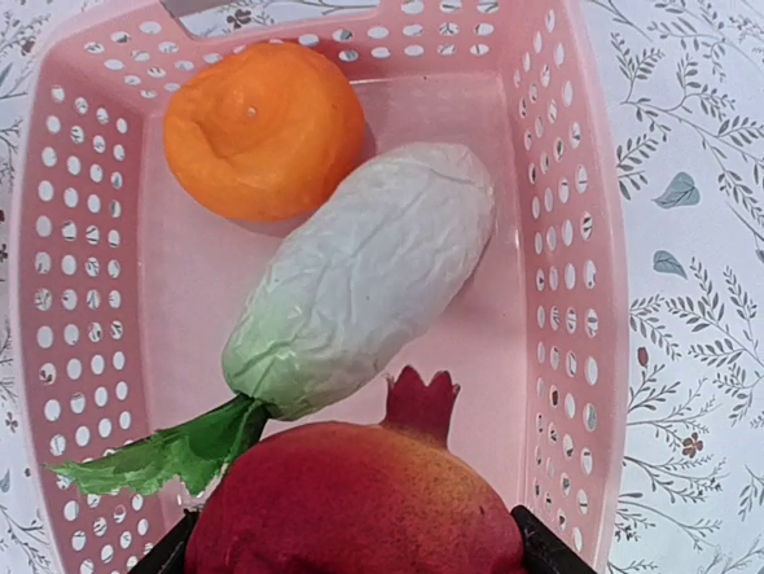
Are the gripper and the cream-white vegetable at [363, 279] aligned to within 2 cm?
no
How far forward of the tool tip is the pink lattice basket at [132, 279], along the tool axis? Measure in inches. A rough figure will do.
5 in forward.
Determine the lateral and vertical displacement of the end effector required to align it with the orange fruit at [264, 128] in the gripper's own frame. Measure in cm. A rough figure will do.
It's 3 cm left and 8 cm up in the gripper's frame.
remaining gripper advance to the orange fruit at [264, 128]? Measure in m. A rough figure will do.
0.10 m more.
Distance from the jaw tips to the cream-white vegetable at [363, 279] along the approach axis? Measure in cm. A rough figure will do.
5 cm more.
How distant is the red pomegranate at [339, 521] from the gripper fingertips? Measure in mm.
Around 37 mm to the red pomegranate at [339, 521].
